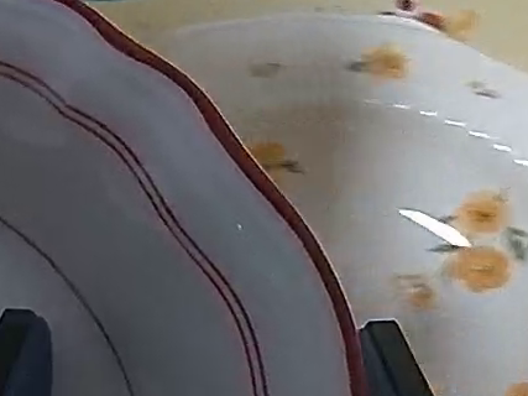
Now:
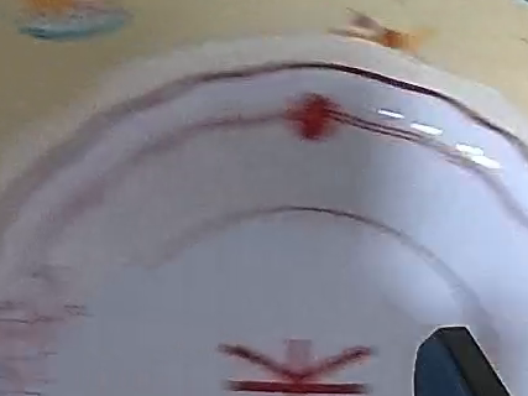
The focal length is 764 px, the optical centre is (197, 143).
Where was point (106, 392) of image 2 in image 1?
hidden
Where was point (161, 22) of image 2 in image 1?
out of view
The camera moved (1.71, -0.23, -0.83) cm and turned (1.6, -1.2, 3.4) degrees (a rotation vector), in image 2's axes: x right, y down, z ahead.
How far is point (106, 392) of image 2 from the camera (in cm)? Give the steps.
Same point in image 1: hidden, so can't triangulate
Depth by eye ≈ 19.4 cm
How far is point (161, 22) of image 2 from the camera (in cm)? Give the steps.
Same point in image 1: out of view, so can't triangulate
Depth by eye ≈ 27.4 cm
